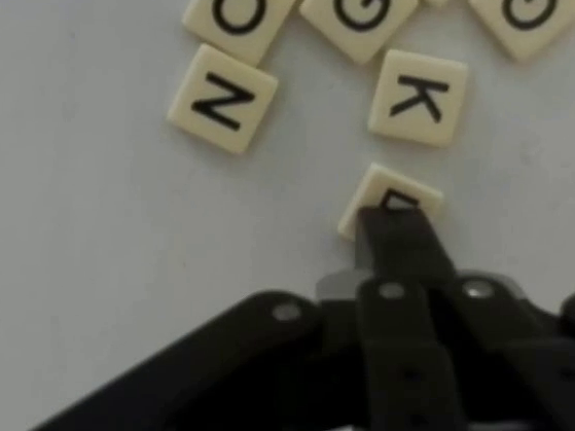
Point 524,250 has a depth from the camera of 183 millimeters.
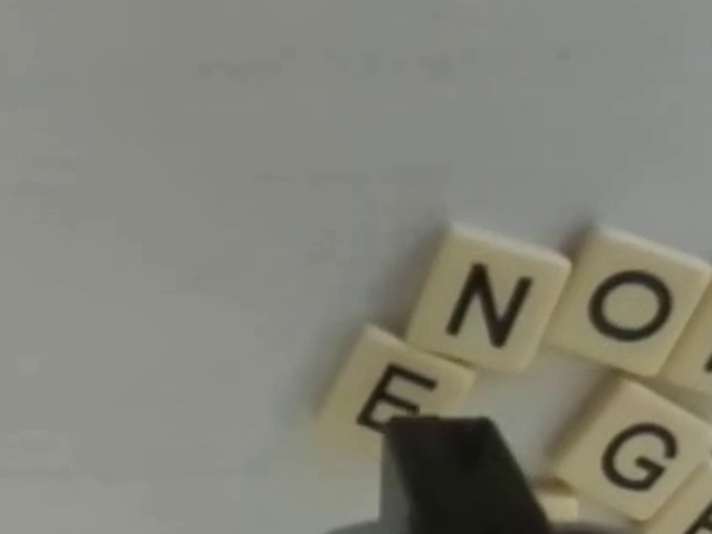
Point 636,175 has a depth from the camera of 184 millimeters.
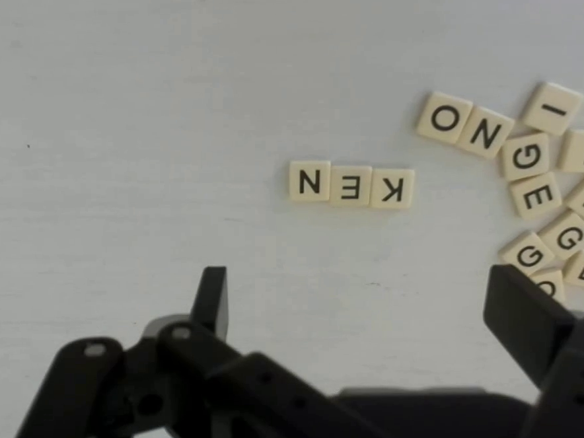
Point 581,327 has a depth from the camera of 121 millimeters.
